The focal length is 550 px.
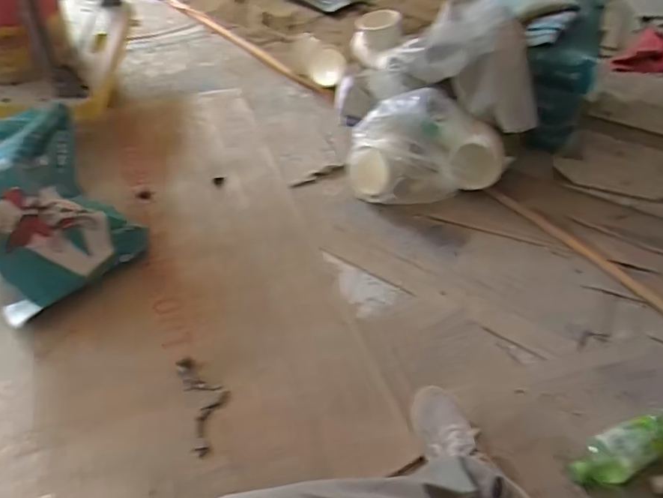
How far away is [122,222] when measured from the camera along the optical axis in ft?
3.590

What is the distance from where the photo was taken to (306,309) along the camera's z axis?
108.4 centimetres

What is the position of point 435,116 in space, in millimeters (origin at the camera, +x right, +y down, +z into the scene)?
(243, -309, 1302)

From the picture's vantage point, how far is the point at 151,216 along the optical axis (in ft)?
4.110

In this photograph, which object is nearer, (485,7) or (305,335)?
(305,335)

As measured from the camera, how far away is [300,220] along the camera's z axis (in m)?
1.244

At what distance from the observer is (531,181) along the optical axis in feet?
4.263

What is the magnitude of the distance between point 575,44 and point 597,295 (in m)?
0.605

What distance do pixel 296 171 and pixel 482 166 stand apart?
1.443 feet

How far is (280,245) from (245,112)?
0.506 meters

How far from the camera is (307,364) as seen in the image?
1.011 meters

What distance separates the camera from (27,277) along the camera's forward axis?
1001mm

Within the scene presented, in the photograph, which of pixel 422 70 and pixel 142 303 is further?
pixel 422 70

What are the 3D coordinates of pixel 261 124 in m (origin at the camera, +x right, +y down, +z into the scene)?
(-0.189, -0.336, 1.487)

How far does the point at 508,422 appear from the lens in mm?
936

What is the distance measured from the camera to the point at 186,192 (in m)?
1.301

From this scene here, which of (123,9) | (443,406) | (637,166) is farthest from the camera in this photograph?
(123,9)

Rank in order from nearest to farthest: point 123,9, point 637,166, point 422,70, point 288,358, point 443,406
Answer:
point 443,406 → point 288,358 → point 422,70 → point 637,166 → point 123,9

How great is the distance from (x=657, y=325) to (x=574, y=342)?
228 mm

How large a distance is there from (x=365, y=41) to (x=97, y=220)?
3.129ft

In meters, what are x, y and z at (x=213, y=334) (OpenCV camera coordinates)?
(-0.228, 0.165, 1.060)

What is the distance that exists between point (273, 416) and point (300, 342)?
16.6cm
